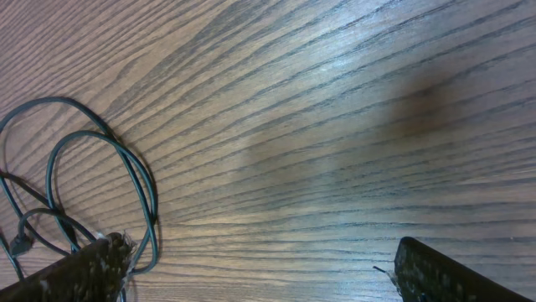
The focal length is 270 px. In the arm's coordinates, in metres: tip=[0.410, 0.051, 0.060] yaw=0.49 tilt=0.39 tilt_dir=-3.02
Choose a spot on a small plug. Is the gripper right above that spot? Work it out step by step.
Small plug: pixel (21, 243)
Spot straight below the gripper: (308, 179)
Gap right in the image ≈ -0.321 m
Gap up in the image ≈ -0.130 m
Image right, in the arm's axes = (cos(yaw), sin(yaw)) = (cos(0.49), sin(0.49)) = (0.882, 0.471)
Image up, in the arm's axes = (-sin(yaw), cos(yaw)) = (-0.471, 0.882)
Move = gap right * image right + gap up * image up = -0.321 * (0.882, 0.471) + (-0.130) * (-0.471, 0.882) = (-0.222, -0.266) m
Target = tip + move = (0.410, 0.051) + (-0.222, -0.266) = (0.188, -0.215) m
Length of the move = sqrt((-0.222)^2 + (-0.266)^2) = 0.346 m
Lined up (within 0.02 m)? 0.346 >= 0.02, so no
